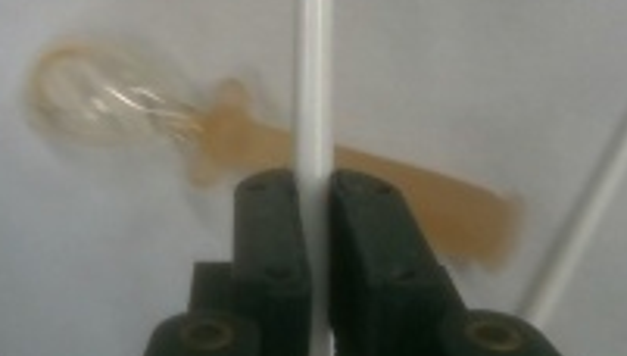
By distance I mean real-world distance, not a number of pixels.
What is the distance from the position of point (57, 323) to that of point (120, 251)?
2.4 centimetres

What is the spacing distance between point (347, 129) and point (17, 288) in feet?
0.311

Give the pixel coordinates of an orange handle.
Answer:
[419, 201]

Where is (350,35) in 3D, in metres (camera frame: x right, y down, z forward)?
(0.009, -0.037, 0.179)

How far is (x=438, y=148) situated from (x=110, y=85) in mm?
87

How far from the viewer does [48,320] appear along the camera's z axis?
6.66 inches

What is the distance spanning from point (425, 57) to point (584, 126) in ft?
0.149

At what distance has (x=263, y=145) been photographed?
6.41 inches

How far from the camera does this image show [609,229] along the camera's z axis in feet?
0.605

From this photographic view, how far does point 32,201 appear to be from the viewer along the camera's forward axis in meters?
0.169

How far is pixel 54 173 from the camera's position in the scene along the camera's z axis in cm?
17.0

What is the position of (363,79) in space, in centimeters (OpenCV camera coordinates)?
(1.3, -2.6, 17.9)

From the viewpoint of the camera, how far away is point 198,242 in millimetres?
173

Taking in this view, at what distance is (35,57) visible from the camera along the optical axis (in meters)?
0.170

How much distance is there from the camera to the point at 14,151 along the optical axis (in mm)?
169
